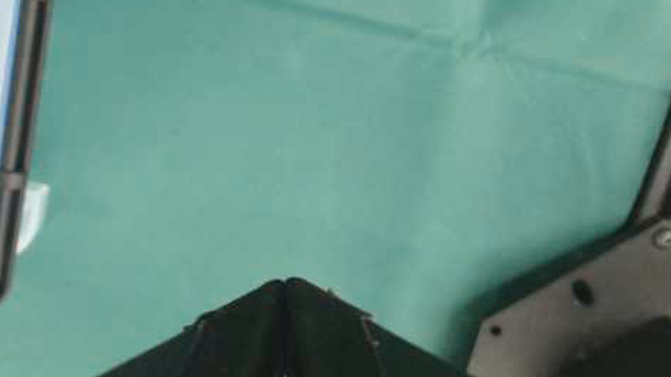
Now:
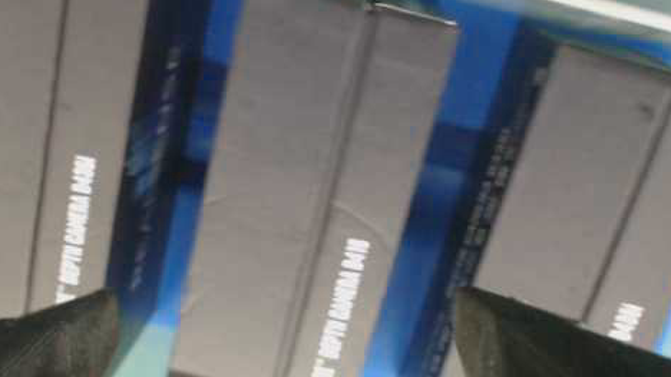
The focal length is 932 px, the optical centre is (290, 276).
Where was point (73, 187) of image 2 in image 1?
out of view
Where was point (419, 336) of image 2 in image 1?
out of view
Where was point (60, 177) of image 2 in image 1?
out of view
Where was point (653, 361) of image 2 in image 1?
on the gripper
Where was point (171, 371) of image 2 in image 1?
out of view
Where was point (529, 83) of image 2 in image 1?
out of view
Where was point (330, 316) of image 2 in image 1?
out of view
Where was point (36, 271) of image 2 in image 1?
out of view
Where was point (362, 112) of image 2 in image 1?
out of view
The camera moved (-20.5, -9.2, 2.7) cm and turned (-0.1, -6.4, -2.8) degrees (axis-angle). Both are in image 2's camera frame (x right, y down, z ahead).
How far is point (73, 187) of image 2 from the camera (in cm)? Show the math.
In image 1: out of view, so can't triangulate
Depth ≈ 25.4 cm
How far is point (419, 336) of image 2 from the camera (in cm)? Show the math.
In image 1: out of view, so can't triangulate
Depth ≈ 33.1 cm
